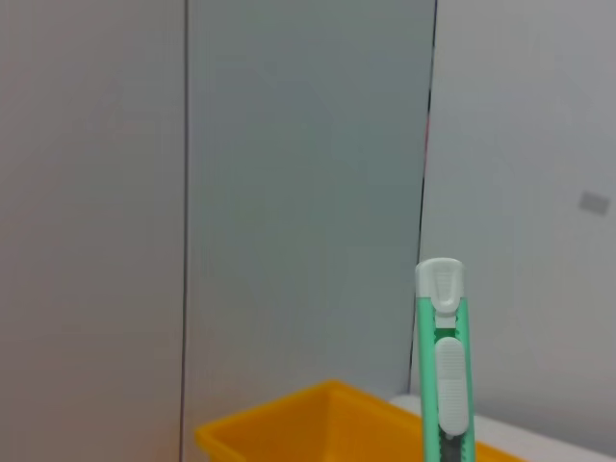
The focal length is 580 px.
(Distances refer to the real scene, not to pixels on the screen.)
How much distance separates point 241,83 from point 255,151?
5.8 centimetres

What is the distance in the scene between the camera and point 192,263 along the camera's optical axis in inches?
17.99

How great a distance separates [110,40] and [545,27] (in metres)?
0.533

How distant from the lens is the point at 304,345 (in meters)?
0.592

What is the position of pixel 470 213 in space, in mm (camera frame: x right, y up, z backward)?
(219, 27, -764)

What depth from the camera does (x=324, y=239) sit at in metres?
0.600

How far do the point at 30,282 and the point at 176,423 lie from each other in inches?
6.84

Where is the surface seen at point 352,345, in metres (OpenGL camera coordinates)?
(0.059, -0.128, -0.678)

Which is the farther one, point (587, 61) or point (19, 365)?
point (587, 61)

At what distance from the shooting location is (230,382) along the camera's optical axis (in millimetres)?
508

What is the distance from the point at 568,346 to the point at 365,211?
1.028ft

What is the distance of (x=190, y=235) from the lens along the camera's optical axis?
451 millimetres

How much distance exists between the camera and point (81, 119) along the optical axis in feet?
1.214

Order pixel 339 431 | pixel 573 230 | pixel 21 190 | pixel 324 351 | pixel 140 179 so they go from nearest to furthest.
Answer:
1. pixel 21 190
2. pixel 140 179
3. pixel 339 431
4. pixel 324 351
5. pixel 573 230

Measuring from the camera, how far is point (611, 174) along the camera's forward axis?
0.688m

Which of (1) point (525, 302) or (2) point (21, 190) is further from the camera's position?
(1) point (525, 302)

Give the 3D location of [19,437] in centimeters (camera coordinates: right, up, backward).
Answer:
(-17.3, -12.5, -36.3)

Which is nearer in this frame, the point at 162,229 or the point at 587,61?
the point at 162,229

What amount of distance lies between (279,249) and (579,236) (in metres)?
0.393

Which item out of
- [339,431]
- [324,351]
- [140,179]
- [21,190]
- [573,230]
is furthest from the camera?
[573,230]

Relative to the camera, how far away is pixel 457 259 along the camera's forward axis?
2.554 ft

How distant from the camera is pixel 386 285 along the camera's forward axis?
0.732m

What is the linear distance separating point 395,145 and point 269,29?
259 millimetres
